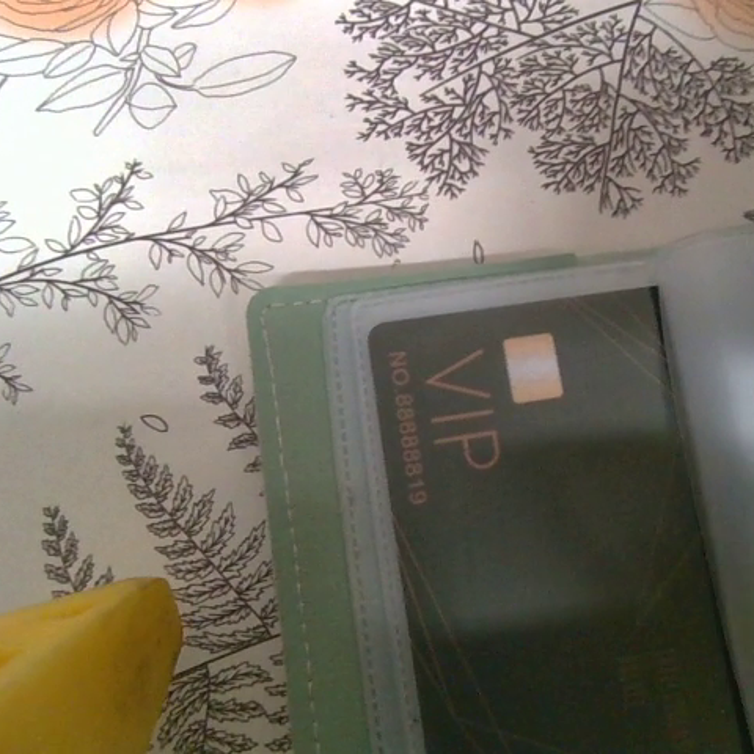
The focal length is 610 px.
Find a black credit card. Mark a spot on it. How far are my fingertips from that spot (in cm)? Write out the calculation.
Where the fingertips would meet: pixel (480, 602), depth ~ 9.4 cm
Black credit card: pixel (566, 629), depth ~ 9.6 cm
Ahead = object depth - fingertip depth = 9.6 - 9.4 = 0.2 cm
Right of the fingertips ~ 1.3 cm
Down from the fingertips ~ 0.5 cm
Straight-line distance = sqrt(ahead**2 + right**2 + down**2) = sqrt(0.2**2 + 1.3**2 + 0.5**2) = 1.4 cm
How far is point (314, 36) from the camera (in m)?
0.122
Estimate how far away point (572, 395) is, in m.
0.101
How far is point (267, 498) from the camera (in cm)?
9.8
